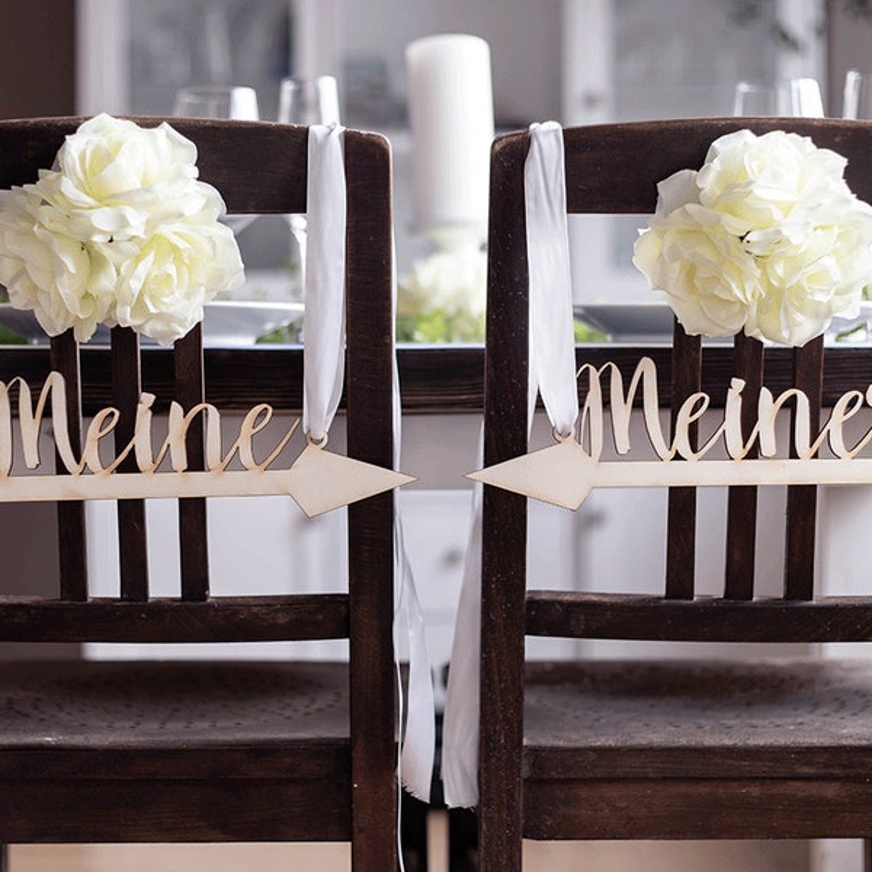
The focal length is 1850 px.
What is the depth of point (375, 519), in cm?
128.7
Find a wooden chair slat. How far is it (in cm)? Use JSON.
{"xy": [683, 496], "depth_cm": 126.1}
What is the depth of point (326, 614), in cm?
128.8
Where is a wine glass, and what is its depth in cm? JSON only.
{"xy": [307, 114], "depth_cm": 193.8}
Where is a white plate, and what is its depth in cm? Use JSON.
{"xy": [630, 320], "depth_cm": 161.3}
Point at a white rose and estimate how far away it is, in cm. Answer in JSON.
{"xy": [125, 180], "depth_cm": 122.7}
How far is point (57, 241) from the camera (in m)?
1.235
